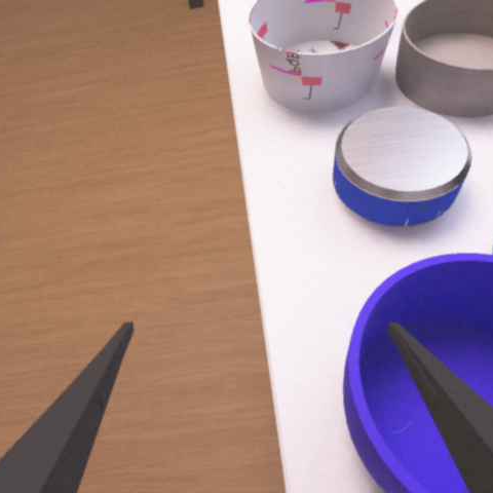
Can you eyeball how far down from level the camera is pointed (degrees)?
56 deg
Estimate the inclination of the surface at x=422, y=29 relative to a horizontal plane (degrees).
87 deg
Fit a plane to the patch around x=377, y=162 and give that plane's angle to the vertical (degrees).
90 deg
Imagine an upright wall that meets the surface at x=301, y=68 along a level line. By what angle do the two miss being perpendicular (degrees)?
83 deg
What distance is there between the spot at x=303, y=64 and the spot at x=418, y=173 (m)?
0.120 metres
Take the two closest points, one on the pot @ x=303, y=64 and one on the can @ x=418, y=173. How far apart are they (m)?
0.040 metres
